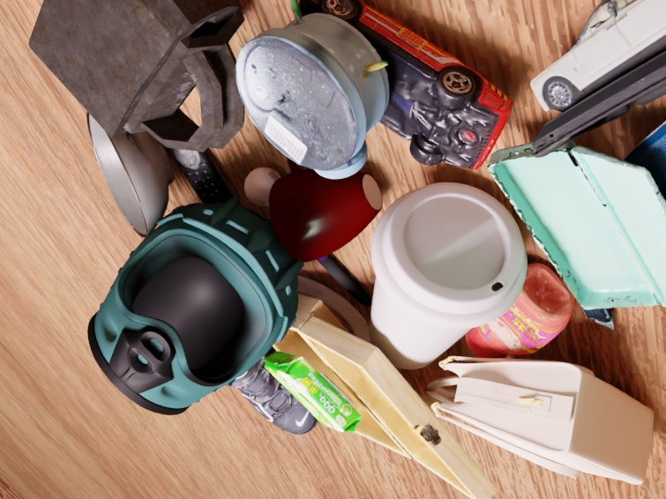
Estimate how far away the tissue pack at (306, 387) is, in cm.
93.2
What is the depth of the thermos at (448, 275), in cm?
76.1
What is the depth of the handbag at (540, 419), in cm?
81.4
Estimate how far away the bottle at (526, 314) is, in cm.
77.4
